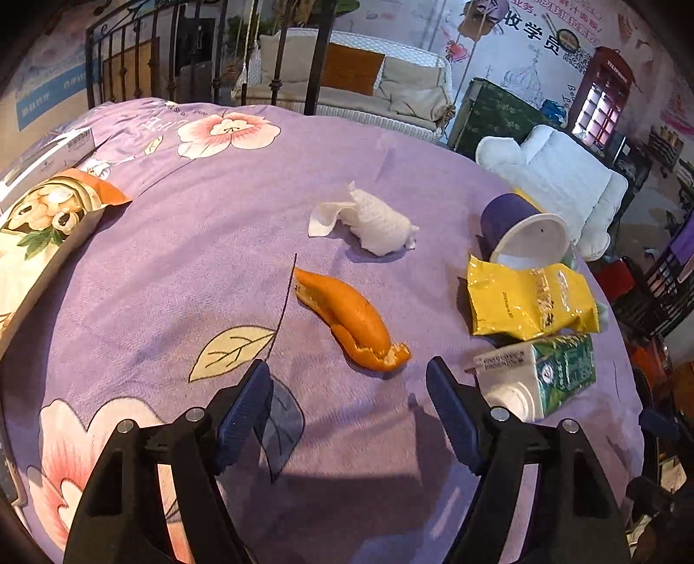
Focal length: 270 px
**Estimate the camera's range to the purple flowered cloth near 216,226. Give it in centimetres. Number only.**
18.8

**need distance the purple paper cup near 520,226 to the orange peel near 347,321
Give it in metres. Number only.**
0.159

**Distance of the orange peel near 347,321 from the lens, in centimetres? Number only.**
14.7

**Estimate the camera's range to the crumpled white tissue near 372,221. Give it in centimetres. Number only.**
18.4

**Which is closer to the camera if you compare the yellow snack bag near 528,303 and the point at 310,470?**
point at 310,470

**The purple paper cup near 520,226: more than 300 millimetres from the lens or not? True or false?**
False

